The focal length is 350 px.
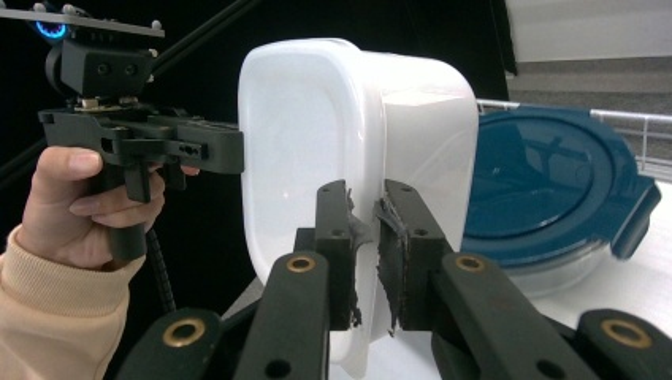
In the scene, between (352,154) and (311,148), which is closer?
(352,154)

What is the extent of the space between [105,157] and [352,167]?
0.512 feet

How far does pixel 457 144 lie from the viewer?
0.163 metres

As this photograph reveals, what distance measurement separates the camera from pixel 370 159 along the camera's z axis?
4.28 inches

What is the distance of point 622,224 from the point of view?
0.178 metres

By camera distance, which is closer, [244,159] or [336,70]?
[336,70]

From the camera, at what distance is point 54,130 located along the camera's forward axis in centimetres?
19.4

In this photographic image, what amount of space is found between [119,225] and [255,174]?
0.109 m

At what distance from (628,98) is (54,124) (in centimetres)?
191.1

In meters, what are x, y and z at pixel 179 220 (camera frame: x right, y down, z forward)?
(-0.476, 0.096, 1.052)

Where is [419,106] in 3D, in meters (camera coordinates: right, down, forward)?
(0.033, -0.032, 0.134)

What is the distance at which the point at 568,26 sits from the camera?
1.591m

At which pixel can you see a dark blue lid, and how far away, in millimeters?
(547, 190), 216 millimeters

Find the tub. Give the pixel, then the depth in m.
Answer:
[309, 143], 0.151 m

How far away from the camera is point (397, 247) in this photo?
0.086 m

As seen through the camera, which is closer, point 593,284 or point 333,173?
point 333,173

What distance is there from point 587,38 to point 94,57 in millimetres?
1989

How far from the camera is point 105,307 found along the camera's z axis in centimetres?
27.0

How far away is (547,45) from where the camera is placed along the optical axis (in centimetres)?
171.5
